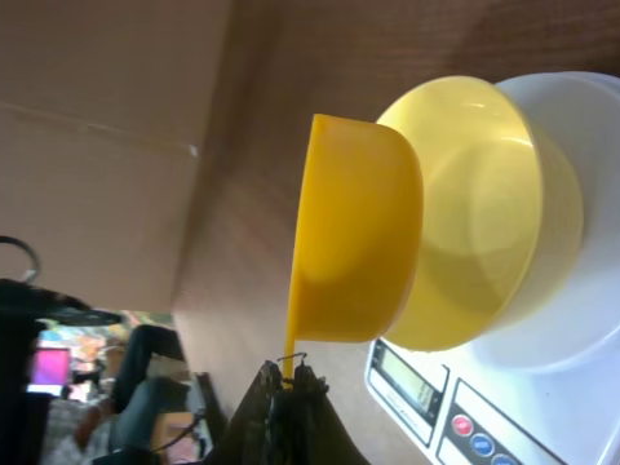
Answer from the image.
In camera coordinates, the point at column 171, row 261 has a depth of 99.5 centimetres.
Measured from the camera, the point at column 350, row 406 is 35.0 centimetres away.
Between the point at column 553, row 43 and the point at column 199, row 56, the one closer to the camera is the point at column 553, row 43.
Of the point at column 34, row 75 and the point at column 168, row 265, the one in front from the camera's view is the point at column 34, row 75.
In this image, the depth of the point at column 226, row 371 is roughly 60.8 centimetres.
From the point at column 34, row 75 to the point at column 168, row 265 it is 47.8 centimetres.
